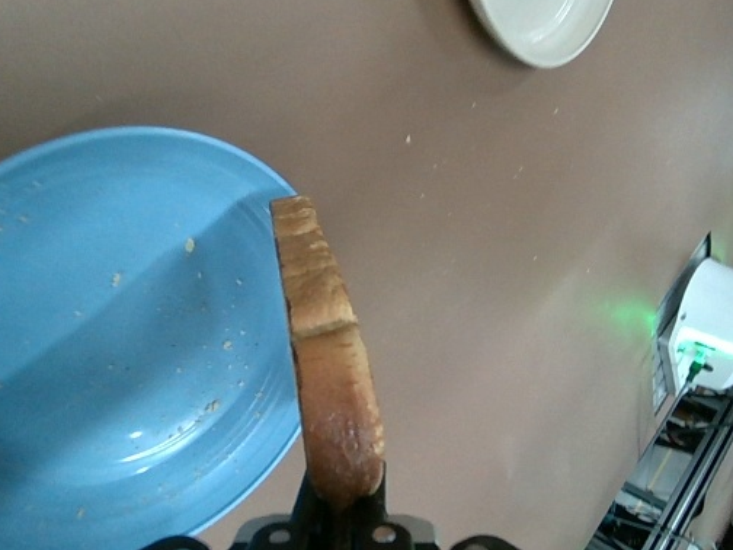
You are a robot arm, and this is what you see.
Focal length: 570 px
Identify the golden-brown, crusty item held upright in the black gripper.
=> It is a slice of bread.
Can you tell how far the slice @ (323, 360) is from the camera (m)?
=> Measured from the camera, the slice @ (323, 360) is 0.124m away.
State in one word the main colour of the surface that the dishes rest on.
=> Brown
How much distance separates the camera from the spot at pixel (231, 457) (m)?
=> The distance between the lens and the spot at pixel (231, 457) is 0.308m.
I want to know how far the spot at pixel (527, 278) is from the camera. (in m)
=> The depth of the spot at pixel (527, 278) is 0.500m.
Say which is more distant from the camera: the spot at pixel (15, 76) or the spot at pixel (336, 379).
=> Of the spot at pixel (15, 76) and the spot at pixel (336, 379), the camera is farther from the spot at pixel (15, 76).
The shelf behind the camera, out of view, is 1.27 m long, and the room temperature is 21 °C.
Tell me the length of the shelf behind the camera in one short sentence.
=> The shelf behind the camera is 1.27 m long.
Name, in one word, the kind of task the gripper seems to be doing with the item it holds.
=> Moving
